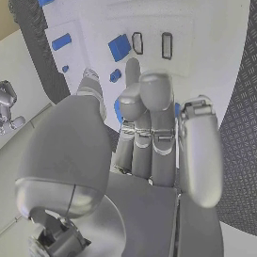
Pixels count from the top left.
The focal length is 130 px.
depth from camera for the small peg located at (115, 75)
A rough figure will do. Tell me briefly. Around 19 cm.
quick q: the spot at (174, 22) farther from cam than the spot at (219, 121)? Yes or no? No
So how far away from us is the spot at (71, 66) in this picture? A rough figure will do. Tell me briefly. I'd say 25 cm.
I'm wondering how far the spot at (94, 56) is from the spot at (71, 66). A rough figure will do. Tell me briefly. Around 9 cm, point to point.
